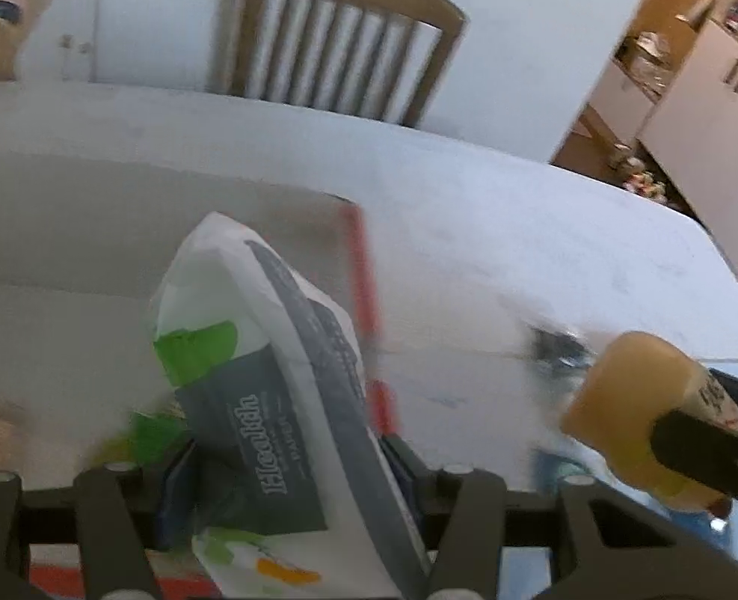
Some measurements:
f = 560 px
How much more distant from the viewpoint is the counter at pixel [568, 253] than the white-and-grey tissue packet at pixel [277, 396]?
18.6 inches.

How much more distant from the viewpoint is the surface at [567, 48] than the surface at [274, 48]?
9.9 inches.

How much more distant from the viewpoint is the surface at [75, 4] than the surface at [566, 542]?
26.0 inches.

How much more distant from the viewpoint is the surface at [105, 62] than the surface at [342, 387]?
37.8 inches.

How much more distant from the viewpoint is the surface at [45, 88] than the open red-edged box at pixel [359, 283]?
7.1 inches.

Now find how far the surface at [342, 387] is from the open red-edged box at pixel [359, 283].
7.5 inches.

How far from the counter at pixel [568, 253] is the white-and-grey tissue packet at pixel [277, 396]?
21.0 inches.

